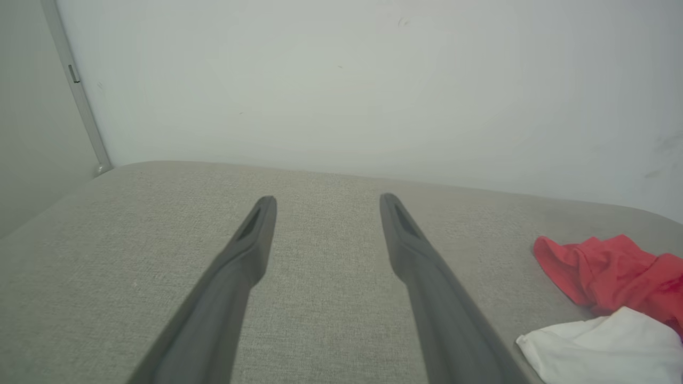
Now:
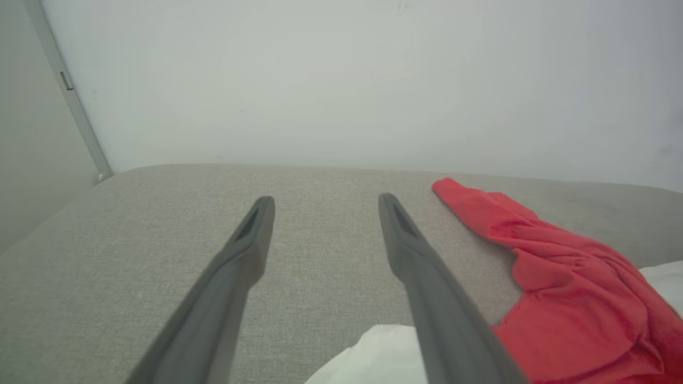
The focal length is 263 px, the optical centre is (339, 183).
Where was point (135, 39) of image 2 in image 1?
[144, 38]
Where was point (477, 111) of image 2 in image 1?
[470, 126]
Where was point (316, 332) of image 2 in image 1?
[299, 326]
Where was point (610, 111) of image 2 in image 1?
[599, 133]
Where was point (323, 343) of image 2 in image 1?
[304, 337]
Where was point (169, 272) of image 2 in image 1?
[164, 264]
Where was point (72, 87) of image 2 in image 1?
[79, 80]
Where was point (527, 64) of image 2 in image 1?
[520, 83]
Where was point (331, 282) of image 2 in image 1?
[316, 281]
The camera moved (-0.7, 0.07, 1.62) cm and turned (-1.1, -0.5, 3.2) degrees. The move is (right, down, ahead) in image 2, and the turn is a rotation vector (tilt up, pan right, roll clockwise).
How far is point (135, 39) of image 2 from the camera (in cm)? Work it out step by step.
Match in image 1: (144, 38)
Lens distortion: too large to triangulate
Estimated depth ~ 48.4 cm
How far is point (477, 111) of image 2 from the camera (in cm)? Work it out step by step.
Match in image 1: (470, 126)
Lens distortion: small
With the camera's turn undone = (470, 126) rotated by (1.1, 0.5, -3.2) degrees = (470, 113)
Parallax in x = 470 - 477 = -7 px, too small to triangulate
Estimated depth ~ 56.1 cm
